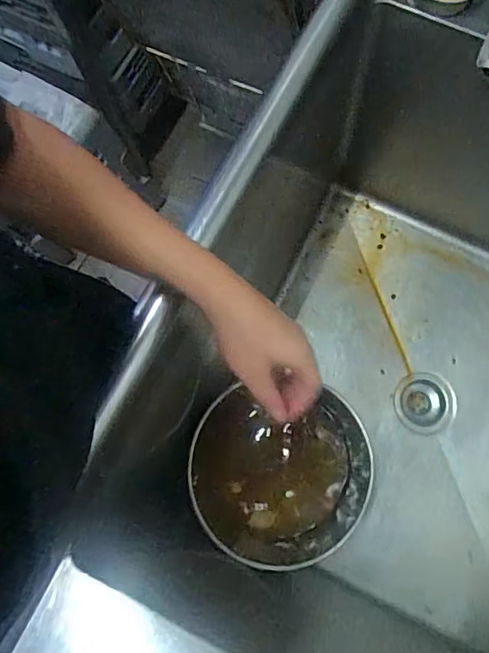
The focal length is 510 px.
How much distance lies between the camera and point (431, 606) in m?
0.95

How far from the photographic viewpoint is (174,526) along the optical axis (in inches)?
30.09

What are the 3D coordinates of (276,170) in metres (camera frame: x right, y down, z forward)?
(0.071, -0.344, 1.085)

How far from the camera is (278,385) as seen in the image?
42.8 cm

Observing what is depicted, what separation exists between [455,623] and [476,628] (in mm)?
34

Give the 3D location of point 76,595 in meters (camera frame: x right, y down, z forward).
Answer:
(-0.143, 0.230, 0.491)

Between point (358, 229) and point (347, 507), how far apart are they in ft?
1.82

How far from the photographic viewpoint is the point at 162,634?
48.0cm

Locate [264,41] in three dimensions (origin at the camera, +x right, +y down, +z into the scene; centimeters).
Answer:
(2.8, -41.1, 69.1)

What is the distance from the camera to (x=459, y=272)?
3.477 feet

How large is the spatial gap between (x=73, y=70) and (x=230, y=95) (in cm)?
42.1

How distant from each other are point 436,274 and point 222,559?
0.69 metres

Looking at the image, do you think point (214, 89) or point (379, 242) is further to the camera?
point (379, 242)

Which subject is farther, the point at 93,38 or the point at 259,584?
the point at 93,38

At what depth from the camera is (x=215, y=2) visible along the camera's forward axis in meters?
0.65

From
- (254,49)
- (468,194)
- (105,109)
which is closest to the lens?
(254,49)

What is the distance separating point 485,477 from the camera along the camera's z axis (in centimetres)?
100.3

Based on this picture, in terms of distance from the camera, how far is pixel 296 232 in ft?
3.61

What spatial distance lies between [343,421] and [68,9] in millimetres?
886

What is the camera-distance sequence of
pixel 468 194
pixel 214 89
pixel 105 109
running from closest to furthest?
pixel 214 89
pixel 468 194
pixel 105 109

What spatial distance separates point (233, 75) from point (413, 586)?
961 mm

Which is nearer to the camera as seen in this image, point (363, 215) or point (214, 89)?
point (214, 89)

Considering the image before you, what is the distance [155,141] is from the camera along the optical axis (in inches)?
48.93
